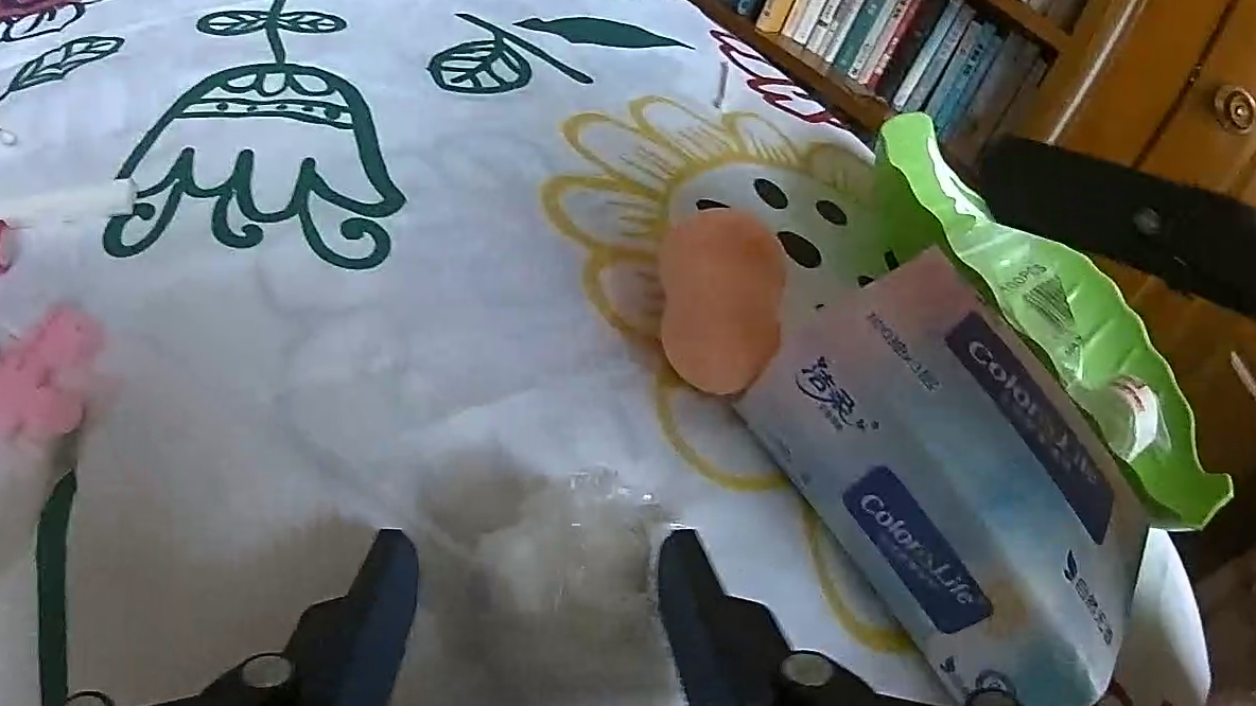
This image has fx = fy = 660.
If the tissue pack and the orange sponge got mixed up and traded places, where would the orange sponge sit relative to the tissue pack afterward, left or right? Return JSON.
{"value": "right"}

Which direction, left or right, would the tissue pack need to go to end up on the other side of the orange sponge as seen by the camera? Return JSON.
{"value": "left"}

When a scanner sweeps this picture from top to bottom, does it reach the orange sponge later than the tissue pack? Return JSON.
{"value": "no"}

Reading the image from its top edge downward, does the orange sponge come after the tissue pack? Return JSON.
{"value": "no"}

